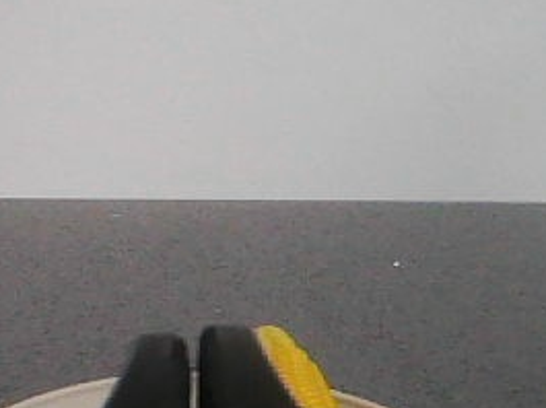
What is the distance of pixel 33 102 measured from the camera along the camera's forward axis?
644mm

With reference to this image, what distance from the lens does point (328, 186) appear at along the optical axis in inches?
27.41

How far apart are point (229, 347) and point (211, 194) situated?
57.1 cm

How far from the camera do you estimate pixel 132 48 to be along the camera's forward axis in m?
0.643

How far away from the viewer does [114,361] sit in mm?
457

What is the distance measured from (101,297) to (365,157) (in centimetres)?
24.4

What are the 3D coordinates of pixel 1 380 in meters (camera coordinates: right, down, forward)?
(-0.117, 0.076, 0.438)

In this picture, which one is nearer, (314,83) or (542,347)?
(542,347)

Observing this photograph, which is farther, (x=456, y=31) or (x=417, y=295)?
(x=456, y=31)

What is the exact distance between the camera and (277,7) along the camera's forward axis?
25.60 inches

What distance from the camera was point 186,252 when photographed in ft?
1.895

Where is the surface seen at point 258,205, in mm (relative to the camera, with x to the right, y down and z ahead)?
(-9, 1, 664)

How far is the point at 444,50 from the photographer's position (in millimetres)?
679

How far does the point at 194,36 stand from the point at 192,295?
19.4cm

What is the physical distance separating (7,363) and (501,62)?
393 mm

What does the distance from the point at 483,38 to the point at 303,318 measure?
0.860ft

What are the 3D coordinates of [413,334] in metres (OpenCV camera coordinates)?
(0.067, 0.063, 0.511)

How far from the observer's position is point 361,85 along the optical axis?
0.678m

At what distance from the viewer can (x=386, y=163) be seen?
0.698m

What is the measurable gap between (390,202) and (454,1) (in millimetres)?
137
